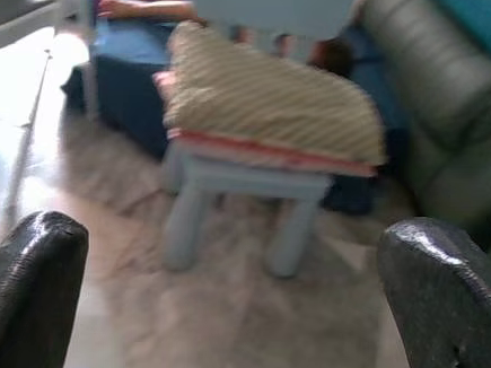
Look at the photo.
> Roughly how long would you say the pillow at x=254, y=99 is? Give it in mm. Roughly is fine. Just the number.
398
